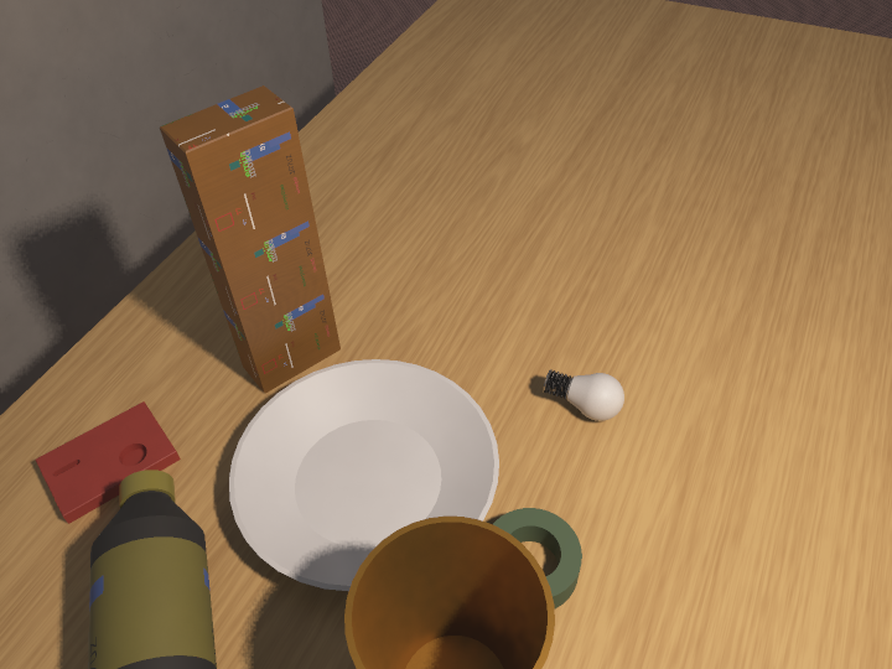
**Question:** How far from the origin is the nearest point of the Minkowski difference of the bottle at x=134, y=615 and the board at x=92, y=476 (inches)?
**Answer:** 1 in.

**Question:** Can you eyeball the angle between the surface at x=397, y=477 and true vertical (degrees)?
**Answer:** 90 degrees.

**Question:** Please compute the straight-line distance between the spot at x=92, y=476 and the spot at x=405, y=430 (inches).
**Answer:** 8 in.

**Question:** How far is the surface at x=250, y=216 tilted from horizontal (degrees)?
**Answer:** 90 degrees.

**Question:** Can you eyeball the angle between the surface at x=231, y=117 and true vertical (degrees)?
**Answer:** 90 degrees.

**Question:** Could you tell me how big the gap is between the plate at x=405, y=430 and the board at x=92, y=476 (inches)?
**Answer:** 2 in.

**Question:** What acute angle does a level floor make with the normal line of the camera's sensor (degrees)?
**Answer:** 48 degrees.

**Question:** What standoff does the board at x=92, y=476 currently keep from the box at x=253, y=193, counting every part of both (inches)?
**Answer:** 3 in.

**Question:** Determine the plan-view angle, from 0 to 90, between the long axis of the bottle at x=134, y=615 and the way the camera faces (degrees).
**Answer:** 15 degrees.

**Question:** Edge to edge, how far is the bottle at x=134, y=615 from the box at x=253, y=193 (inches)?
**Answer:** 4 in.

